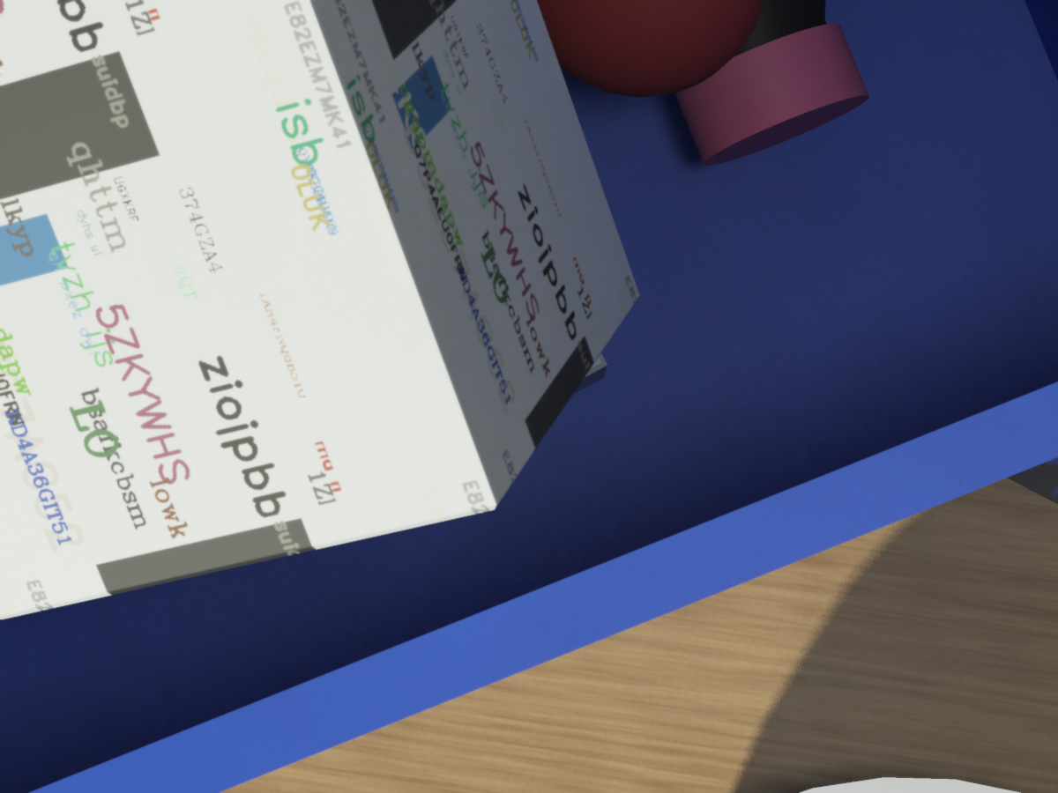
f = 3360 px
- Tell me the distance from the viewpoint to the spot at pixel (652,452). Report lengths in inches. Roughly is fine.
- approximately 23 inches
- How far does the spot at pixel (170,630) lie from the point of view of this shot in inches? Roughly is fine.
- approximately 23 inches
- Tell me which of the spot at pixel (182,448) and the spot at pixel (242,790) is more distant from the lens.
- the spot at pixel (242,790)
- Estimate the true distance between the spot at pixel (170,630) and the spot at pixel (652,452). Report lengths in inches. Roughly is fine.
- approximately 4 inches
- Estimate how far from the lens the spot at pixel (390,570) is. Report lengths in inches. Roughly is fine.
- approximately 23 inches
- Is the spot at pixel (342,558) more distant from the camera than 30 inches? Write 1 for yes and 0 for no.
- 0
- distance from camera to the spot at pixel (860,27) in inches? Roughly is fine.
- approximately 23 inches
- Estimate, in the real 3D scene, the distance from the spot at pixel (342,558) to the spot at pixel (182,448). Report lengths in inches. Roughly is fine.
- approximately 7 inches
